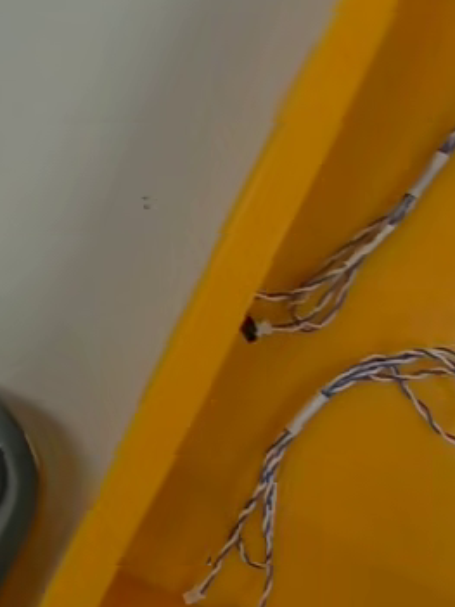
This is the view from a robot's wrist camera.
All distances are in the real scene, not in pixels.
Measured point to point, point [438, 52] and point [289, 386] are 13.9 cm apart.
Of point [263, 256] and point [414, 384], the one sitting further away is point [414, 384].
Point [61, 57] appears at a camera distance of 25.6 cm.
